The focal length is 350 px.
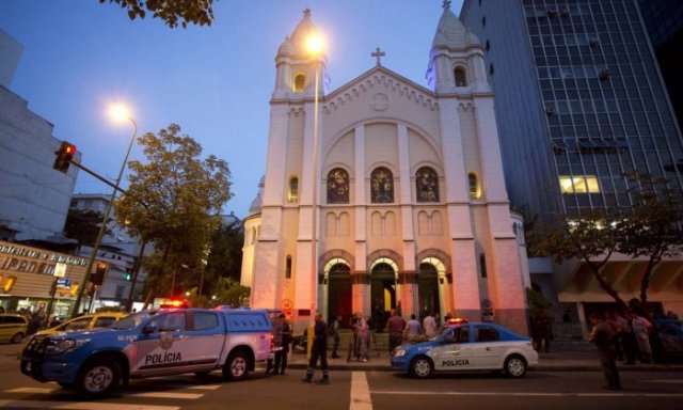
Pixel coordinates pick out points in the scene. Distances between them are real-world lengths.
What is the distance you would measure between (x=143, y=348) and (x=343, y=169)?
54.9 feet

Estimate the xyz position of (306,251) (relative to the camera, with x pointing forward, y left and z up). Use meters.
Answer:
(20.45, 2.02, -2.71)

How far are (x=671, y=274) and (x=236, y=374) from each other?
34.9 m

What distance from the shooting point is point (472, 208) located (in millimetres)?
21359

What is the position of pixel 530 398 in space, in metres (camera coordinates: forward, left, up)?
(7.06, -3.81, -3.90)

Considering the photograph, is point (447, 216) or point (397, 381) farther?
point (447, 216)

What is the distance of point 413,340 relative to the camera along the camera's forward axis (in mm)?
12914

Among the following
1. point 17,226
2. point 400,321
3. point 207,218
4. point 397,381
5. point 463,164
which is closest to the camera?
point 397,381

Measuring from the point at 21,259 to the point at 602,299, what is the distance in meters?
45.1

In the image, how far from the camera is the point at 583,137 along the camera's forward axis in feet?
113

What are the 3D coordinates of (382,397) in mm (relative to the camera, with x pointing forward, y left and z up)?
(7188, -842, -3948)

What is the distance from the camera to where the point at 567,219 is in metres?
17.5

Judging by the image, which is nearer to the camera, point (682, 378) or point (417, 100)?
point (682, 378)

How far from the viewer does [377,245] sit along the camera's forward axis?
21094 mm

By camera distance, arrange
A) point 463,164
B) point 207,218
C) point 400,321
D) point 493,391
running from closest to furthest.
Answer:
point 493,391 → point 400,321 → point 207,218 → point 463,164

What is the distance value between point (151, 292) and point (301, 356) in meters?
8.40

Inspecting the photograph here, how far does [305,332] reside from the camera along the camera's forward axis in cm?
1622

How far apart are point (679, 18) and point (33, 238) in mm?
75834

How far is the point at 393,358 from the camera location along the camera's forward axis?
10570 mm

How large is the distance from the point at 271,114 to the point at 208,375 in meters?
17.8

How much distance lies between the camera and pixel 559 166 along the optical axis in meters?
33.3

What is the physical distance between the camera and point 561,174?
33.1m

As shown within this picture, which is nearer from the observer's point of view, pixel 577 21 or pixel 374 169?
pixel 374 169
